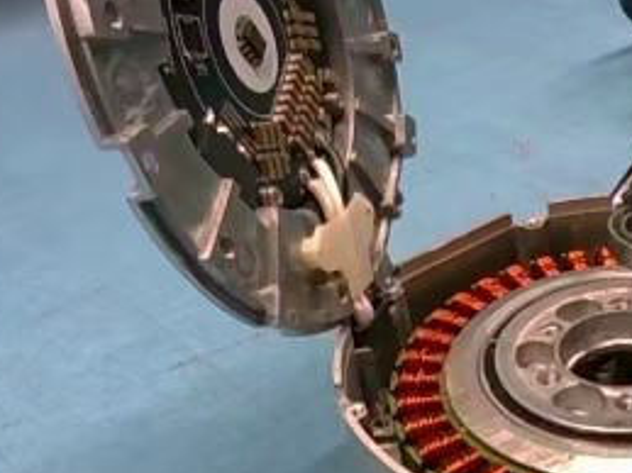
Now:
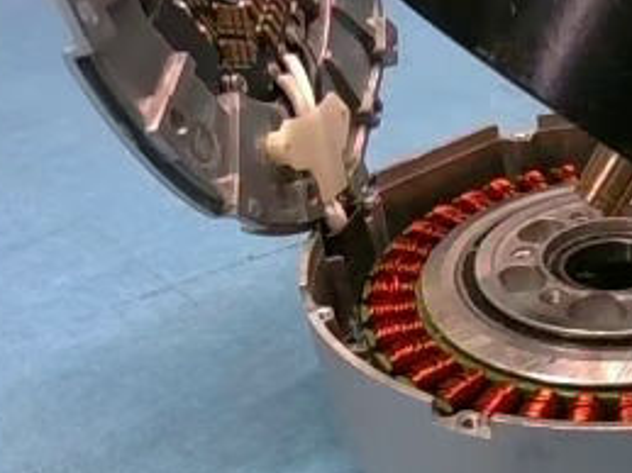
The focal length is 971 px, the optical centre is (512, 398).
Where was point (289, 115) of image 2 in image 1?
[320, 221]
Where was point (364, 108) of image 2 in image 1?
[387, 202]
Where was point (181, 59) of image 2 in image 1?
[227, 186]
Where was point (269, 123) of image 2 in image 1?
[303, 230]
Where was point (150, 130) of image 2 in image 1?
[202, 258]
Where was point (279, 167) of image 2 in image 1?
[312, 270]
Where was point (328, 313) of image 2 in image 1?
[360, 409]
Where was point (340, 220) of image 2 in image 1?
[368, 314]
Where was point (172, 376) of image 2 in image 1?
[204, 450]
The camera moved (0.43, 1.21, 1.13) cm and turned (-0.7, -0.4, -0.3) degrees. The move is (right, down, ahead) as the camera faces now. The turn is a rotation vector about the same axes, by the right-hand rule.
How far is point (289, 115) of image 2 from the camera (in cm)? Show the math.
Match in image 1: (320, 221)
Lens distortion: small
Without the rotation = (320, 221) rotated by (0.7, 0.4, 0.3) degrees = (328, 208)
Parallax in y = 208 - 115 = 93 px
Pixels from centre = 208 - 398 = -190 px
Depth = (focal length * move down - pixels from centre * move ahead) / parallax = (971 * 1.21 - (-190) * 1.13) / 93 = (1174.91 - (-214.7)) / 93 = 1389.61 / 93 = 14.9 cm
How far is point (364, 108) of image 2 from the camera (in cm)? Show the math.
Match in image 1: (387, 202)
Lens distortion: small
Without the rotation = (387, 202) rotated by (0.7, 0.4, 0.3) degrees = (395, 189)
Parallax in y = 189 - 108 = 81 px
Pixels from centre = 189 - 398 = -209 px
Depth = (focal length * move down - pixels from centre * move ahead) / parallax = (971 * 1.21 - (-209) * 1.13) / 81 = (1174.91 - (-236.17)) / 81 = 1411.08 / 81 = 17.4 cm
